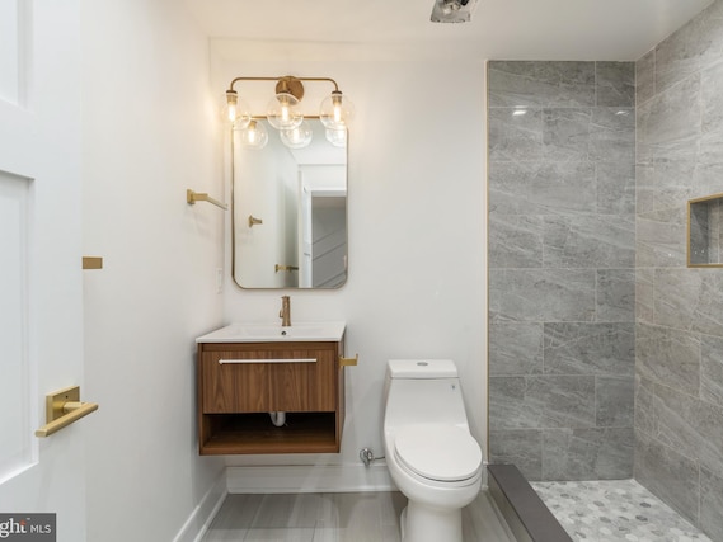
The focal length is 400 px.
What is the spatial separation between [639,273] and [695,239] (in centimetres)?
38

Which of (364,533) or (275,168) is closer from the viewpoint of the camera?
(364,533)

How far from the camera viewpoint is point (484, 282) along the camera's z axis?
7.67 ft

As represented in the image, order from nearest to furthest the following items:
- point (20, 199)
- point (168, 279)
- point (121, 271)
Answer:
1. point (20, 199)
2. point (121, 271)
3. point (168, 279)

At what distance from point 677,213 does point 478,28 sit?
54.4 inches

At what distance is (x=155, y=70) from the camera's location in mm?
1569

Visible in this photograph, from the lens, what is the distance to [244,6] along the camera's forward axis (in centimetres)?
188

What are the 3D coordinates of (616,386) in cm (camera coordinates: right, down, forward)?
(149, 67, 230)

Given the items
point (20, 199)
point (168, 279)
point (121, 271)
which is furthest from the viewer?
point (168, 279)

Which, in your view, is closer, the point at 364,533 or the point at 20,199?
the point at 20,199

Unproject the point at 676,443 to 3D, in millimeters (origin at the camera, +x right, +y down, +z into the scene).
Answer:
(1588, 870, 1974)

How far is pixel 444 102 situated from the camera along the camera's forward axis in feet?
7.64

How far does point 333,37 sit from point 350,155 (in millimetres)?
603

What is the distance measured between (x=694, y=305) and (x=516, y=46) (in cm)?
161

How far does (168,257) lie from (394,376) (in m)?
1.21

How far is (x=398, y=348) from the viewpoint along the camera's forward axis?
91.8 inches

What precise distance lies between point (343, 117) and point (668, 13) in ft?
5.38

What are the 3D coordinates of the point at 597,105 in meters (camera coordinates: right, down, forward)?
(1.38, -0.96, 2.29)

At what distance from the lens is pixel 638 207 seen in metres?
2.26

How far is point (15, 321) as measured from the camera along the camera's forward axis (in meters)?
0.69

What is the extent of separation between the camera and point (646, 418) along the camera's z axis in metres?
2.20

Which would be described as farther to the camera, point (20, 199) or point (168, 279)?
point (168, 279)

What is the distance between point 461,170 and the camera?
2335mm
